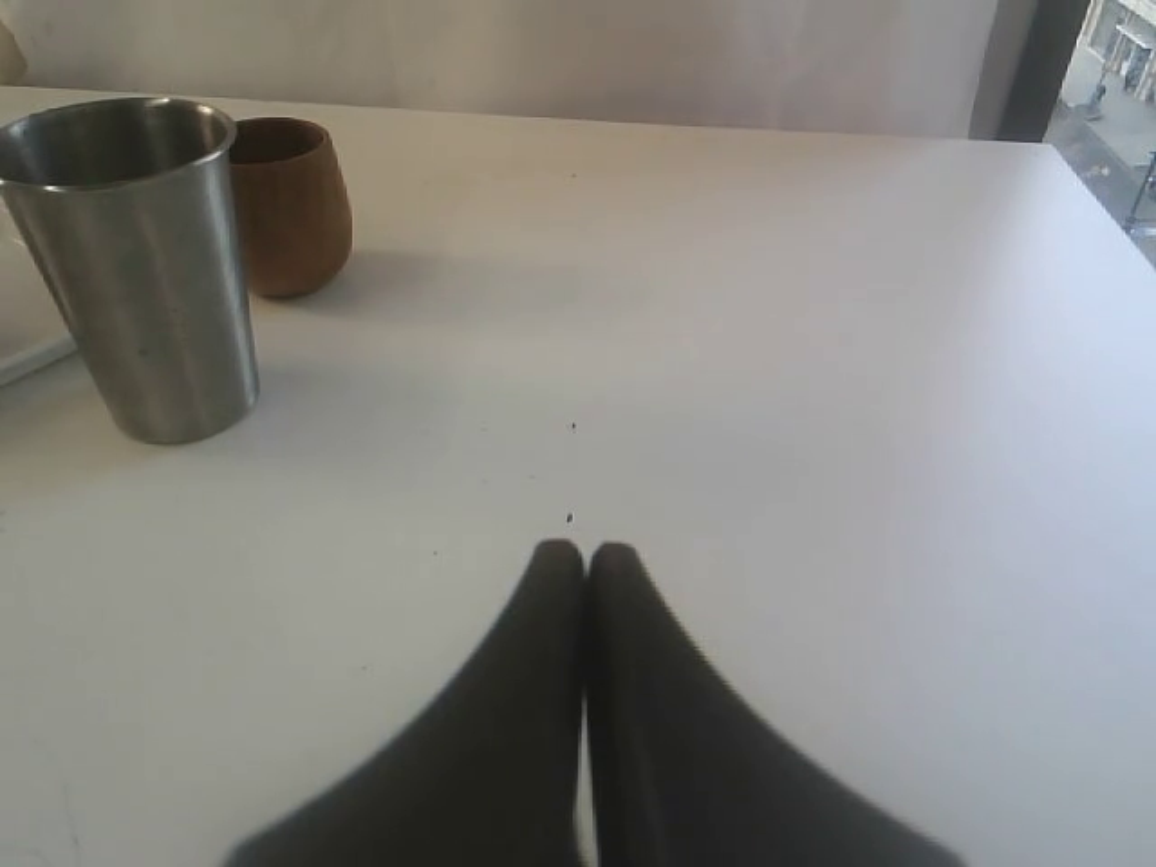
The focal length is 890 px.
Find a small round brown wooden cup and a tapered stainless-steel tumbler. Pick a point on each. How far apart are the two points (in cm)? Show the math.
Small round brown wooden cup: pixel (289, 203), depth ≈ 42.3 cm
Tapered stainless-steel tumbler: pixel (136, 271), depth ≈ 31.3 cm
Difference across the image ≈ 5.1 cm
Depth difference = 42.3 − 31.3 = 11.0 cm
Straight-line distance = √(difference across the image² + depth difference²) = √(5.1² + 11.0²) = 12.1 cm
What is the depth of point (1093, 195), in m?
0.602
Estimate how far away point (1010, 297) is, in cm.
48.3
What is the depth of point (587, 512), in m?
0.339
